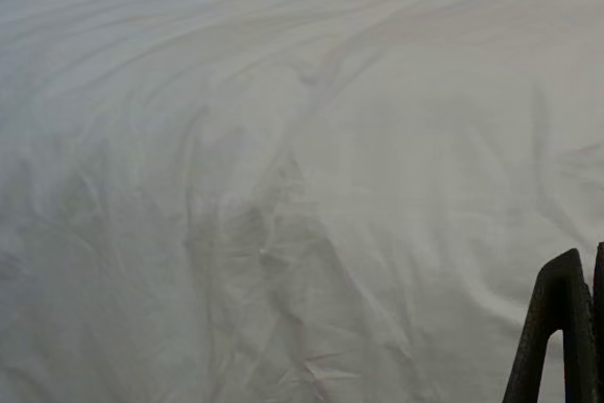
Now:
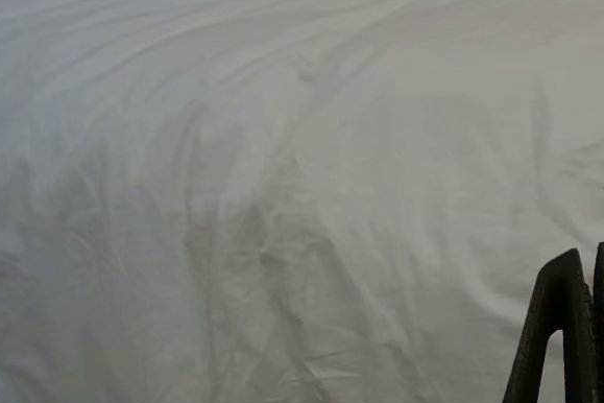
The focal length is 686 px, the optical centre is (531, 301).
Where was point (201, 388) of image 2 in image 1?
[202, 389]
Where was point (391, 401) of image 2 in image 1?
[391, 401]
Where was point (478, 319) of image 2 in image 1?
[478, 320]
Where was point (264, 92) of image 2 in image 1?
[264, 94]
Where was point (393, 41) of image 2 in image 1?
[393, 43]
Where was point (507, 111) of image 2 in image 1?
[507, 112]
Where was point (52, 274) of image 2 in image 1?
[53, 275]
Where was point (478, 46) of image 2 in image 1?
[477, 48]
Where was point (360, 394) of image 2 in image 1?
[360, 394]
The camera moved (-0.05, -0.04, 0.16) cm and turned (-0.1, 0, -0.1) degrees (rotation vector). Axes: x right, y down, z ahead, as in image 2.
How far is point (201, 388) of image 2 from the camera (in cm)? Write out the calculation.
In image 1: (202, 389)
Lens distortion: small
Without the rotation = (202, 389) rotated by (0.1, 0, 0.1) degrees = (202, 387)
Shift in x = 202 - 201 = 1 px, too small to triangulate
Depth by eye ≈ 56.2 cm
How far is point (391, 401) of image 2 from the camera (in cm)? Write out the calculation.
In image 1: (391, 401)
Lens distortion: small
Without the rotation = (391, 401) rotated by (0.1, 0, 0.1) degrees = (391, 400)
Shift in y = 400 - 401 = -1 px, too small to triangulate
Depth by eye ≈ 51.6 cm
